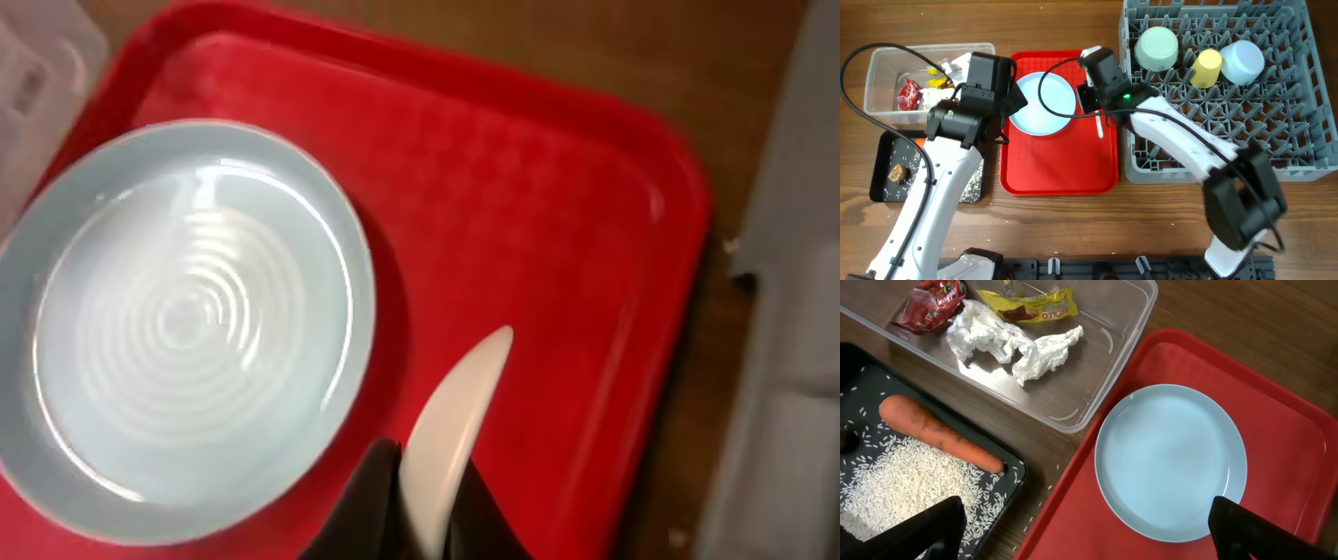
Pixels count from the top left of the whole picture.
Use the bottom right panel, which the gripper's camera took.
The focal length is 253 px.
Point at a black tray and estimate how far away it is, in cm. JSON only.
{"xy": [1015, 471], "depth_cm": 30.3}
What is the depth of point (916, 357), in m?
0.325
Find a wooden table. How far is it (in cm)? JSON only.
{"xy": [1046, 494], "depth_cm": 30.3}
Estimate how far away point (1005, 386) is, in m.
0.325
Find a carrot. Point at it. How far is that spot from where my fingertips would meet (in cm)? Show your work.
Where the fingertips would meet: pixel (1087, 510), depth ≈ 9.5 cm
Carrot: pixel (937, 431), depth ≈ 28.1 cm
Forward = object depth - fingertip depth = 28.1 - 9.5 = 18.6 cm
Right of the fingertips ≈ -16.9 cm
Down from the fingertips ≈ -2.1 cm
Distance = √(forward² + right² + down²) = √(18.6² + (-16.9)² + (-2.1)²) = 25.2 cm
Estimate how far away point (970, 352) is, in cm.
31.4
